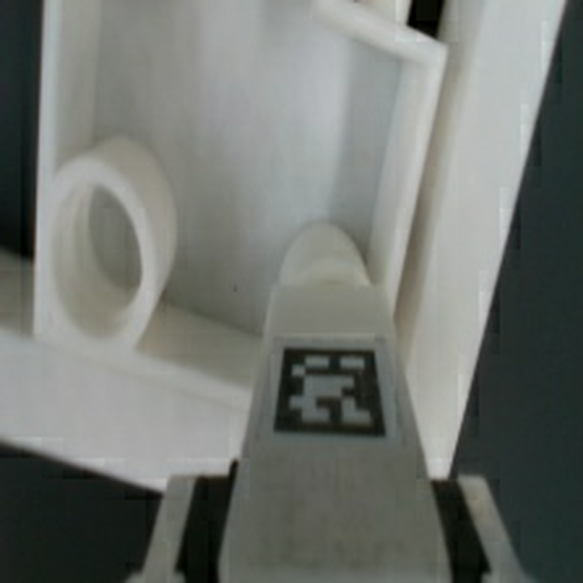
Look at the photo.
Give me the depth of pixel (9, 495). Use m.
0.160 metres.
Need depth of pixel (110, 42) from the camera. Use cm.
13.1 centimetres.
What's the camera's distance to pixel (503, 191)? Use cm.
11.6 centimetres.
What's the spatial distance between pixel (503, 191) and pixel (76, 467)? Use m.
0.158 metres.
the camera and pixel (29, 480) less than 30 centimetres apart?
Yes.
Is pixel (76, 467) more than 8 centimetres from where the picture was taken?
Yes.
